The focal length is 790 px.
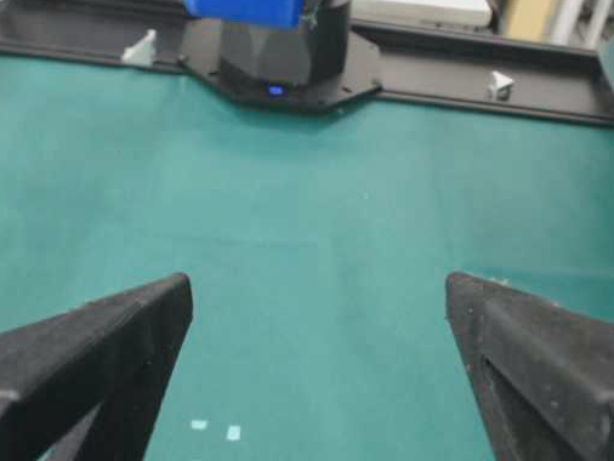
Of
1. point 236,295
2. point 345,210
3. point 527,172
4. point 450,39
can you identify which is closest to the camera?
point 236,295

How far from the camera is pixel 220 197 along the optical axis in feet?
1.99

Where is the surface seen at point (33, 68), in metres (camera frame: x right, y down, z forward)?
(-0.242, -0.143, 0.712)

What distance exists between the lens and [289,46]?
0.70 meters

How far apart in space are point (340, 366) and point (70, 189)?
24.5 centimetres

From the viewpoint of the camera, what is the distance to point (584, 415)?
89 millimetres

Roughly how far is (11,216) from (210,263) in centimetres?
14.2

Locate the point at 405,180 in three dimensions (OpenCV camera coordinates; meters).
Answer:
(0.083, -0.042, 0.660)

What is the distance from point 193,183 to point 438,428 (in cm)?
27.2

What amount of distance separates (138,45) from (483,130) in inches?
12.89

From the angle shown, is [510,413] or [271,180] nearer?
[510,413]

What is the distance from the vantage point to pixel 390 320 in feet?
1.73

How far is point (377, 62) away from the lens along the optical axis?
76.1 centimetres

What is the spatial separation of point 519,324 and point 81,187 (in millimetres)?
519

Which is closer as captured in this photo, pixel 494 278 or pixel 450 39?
pixel 494 278

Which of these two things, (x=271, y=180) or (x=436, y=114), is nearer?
(x=271, y=180)

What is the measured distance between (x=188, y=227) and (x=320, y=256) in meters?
0.10

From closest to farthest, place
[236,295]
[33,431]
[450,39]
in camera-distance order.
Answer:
[33,431], [236,295], [450,39]

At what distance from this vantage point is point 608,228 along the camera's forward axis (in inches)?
25.50

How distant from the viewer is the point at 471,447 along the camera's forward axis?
45.5 cm

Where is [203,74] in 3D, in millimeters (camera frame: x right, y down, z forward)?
(-92, -139, 713)

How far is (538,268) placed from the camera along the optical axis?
0.59 m

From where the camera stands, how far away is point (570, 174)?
70.6cm
